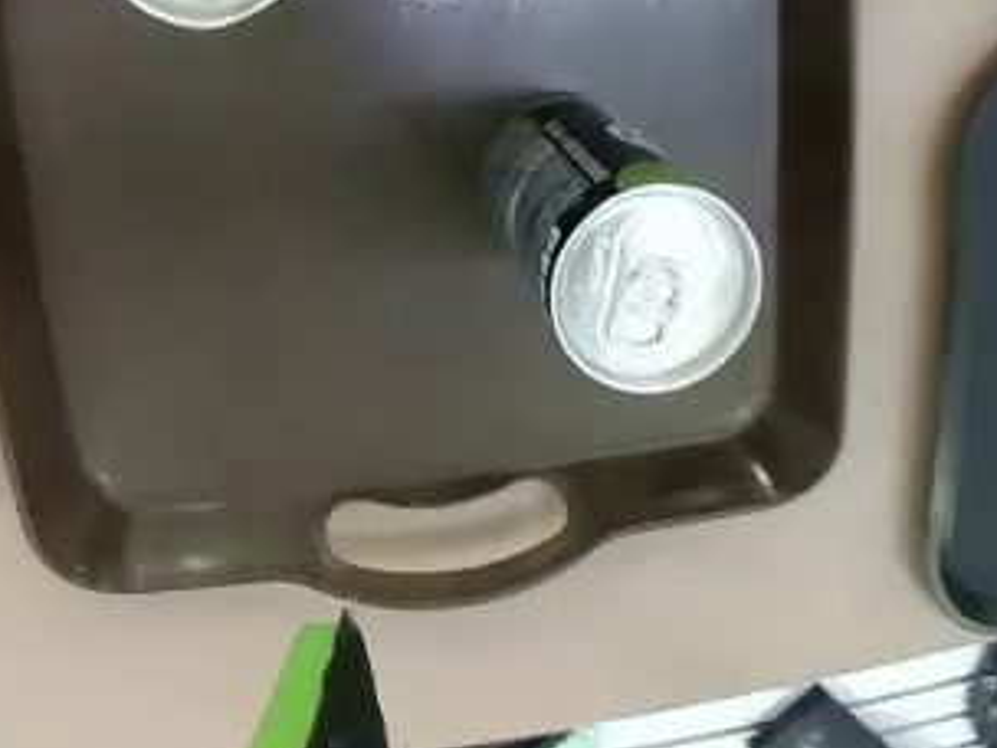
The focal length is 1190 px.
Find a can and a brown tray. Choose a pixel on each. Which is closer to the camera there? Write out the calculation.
Can: pixel (651, 267), depth ≈ 27.5 cm
Brown tray: pixel (257, 316), depth ≈ 37.5 cm
Compare the depths: 27.5 < 37.5
Closer: can
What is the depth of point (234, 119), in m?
0.354
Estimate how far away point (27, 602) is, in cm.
38.9
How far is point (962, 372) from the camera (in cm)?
45.8
